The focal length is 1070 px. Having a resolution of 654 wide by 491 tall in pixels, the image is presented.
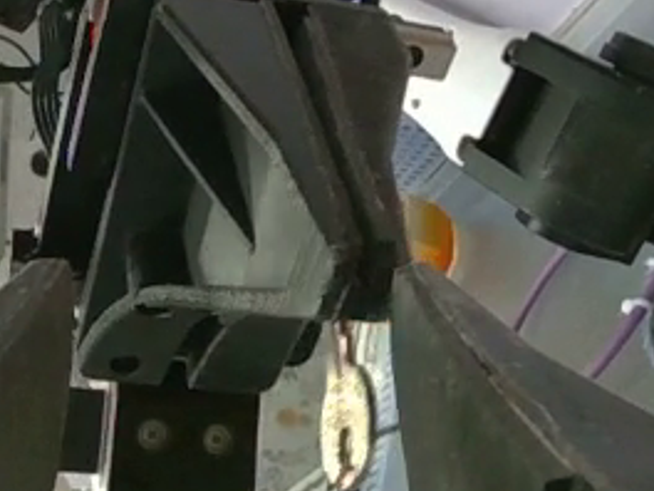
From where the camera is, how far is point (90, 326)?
0.249 meters

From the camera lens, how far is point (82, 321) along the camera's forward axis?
0.814 ft

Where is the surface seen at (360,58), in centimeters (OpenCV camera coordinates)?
(0.6, -3.5, 19.9)

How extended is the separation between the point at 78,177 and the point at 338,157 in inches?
3.34

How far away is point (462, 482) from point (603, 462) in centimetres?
2.3

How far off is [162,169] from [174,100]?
2.1 cm

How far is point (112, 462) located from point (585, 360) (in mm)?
397

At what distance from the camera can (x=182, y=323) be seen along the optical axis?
9.12 inches

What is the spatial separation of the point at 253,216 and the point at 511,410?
0.098 metres

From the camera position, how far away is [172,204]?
229 millimetres

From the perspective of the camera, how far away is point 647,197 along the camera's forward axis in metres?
0.439

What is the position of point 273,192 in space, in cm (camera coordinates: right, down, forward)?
(-0.9, -0.9, 17.6)

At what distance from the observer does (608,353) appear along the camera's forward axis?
1.933ft

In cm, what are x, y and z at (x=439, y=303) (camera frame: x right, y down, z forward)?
(1.2, 0.6, 12.2)

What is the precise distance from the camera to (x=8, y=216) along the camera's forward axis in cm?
70.4

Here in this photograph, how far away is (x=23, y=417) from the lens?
109mm

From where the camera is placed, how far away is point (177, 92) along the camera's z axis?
208 mm

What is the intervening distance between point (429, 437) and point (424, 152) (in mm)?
832
